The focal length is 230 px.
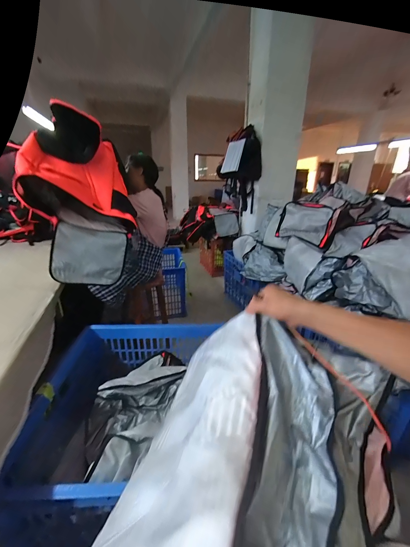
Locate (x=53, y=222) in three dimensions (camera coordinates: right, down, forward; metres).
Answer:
(-0.576, -0.195, 0.890)

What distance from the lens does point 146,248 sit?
134.9 cm

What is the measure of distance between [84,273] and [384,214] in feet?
5.249

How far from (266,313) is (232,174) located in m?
1.860

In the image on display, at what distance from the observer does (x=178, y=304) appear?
6.556 feet

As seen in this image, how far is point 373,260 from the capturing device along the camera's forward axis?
985 mm

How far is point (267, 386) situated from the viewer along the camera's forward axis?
15.46 inches

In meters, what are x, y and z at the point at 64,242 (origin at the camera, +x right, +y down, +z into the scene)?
(-0.559, -0.122, 0.932)

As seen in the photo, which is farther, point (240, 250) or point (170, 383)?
point (240, 250)

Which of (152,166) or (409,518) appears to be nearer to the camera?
(409,518)

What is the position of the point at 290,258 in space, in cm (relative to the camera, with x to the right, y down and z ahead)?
(47.3, -8.4, 130.2)

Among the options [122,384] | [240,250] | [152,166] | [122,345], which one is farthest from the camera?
[240,250]

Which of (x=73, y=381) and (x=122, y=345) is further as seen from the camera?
(x=73, y=381)

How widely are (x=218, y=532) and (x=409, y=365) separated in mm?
354

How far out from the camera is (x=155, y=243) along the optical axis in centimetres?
139.8

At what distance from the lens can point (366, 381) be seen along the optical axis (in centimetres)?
41.4

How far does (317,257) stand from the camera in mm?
1135

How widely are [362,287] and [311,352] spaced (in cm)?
63.8

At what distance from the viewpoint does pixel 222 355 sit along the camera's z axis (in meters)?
0.488

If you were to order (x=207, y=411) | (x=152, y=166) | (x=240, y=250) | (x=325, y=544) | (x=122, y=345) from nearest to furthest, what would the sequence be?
1. (x=325, y=544)
2. (x=207, y=411)
3. (x=122, y=345)
4. (x=152, y=166)
5. (x=240, y=250)

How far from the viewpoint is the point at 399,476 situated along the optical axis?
1000 mm

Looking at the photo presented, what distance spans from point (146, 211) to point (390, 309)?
3.960ft

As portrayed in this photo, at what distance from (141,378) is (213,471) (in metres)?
0.684
